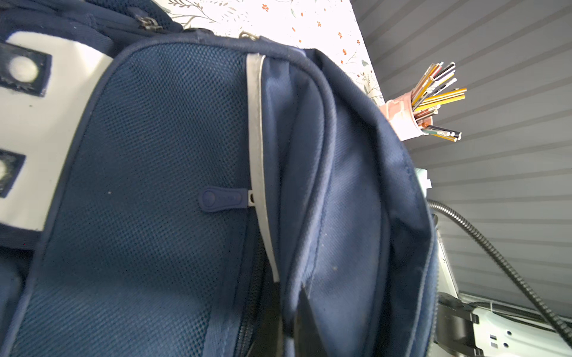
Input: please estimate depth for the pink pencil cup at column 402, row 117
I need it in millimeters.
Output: Approx. 409 mm.
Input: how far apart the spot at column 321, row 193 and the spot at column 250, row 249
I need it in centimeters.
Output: Approx. 5.1 cm.
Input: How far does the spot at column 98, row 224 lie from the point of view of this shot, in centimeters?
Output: Approx. 11.8 cm.
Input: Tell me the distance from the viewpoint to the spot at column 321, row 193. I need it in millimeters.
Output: Approx. 90 mm.
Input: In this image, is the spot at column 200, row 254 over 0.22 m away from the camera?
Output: No.
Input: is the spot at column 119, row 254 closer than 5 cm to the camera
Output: No.
